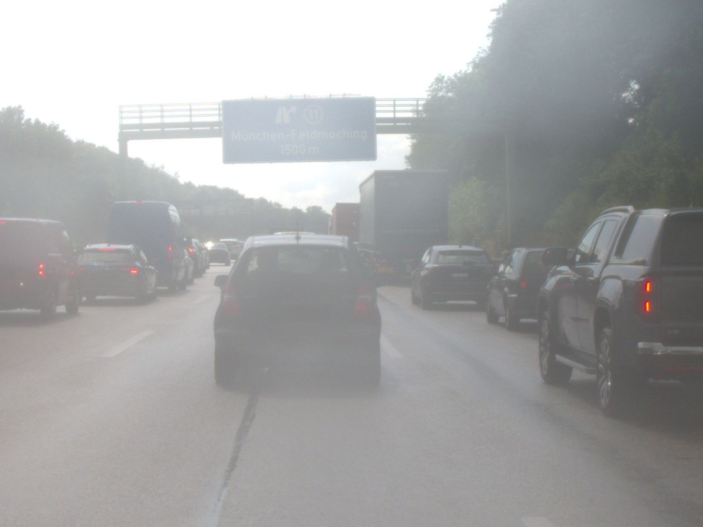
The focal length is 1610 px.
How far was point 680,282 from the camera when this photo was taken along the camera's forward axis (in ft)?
41.5

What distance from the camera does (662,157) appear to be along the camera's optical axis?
71.4m

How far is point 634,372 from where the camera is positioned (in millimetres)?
13156

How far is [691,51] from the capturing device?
57813 millimetres

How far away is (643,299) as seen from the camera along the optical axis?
12987 millimetres

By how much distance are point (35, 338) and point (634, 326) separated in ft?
45.3

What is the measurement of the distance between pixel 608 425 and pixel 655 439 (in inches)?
30.9

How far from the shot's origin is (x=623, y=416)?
1326 cm

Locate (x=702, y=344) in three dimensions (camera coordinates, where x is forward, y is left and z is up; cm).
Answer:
(1262, -275, -63)

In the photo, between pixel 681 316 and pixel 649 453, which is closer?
pixel 649 453

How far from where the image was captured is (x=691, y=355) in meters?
12.6

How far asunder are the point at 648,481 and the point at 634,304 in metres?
2.92

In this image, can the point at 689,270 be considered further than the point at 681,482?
Yes

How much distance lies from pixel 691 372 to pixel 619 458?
1.74 m

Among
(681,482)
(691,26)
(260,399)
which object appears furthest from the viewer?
(691,26)

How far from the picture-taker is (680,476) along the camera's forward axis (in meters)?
10.5

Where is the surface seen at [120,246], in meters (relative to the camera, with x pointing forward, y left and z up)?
(37.62, 5.43, 0.39)

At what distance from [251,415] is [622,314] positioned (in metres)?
3.40

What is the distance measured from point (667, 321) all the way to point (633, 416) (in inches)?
31.8

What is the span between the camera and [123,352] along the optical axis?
21470mm

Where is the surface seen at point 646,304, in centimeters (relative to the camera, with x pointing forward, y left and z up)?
(1284, -235, -32)

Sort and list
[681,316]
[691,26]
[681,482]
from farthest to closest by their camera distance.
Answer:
[691,26], [681,316], [681,482]
